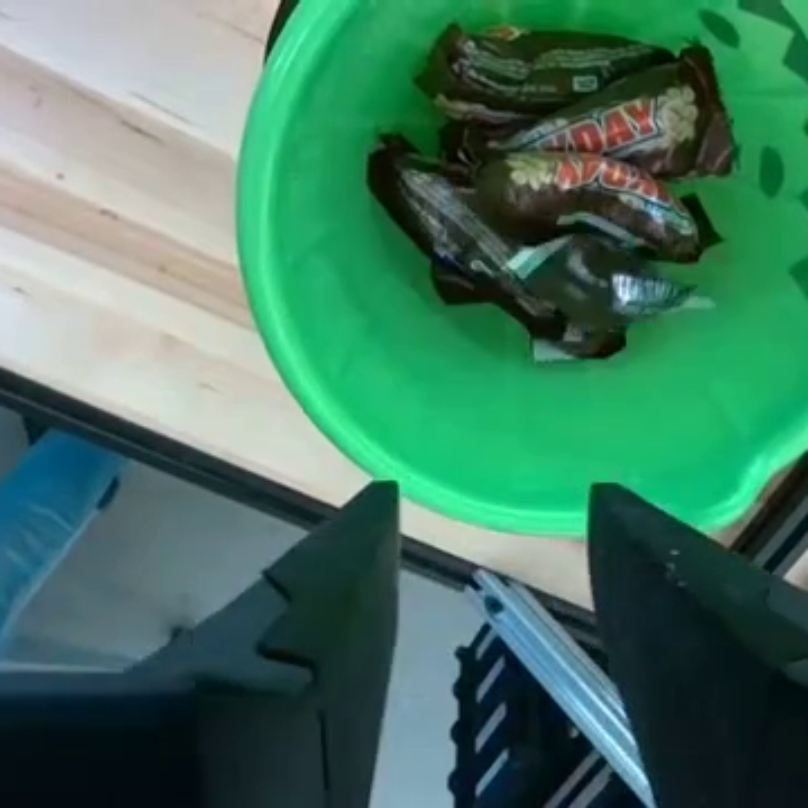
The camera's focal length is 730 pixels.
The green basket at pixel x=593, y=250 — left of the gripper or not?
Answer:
nope
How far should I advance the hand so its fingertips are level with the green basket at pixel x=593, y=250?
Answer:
approx. 0.142 meters
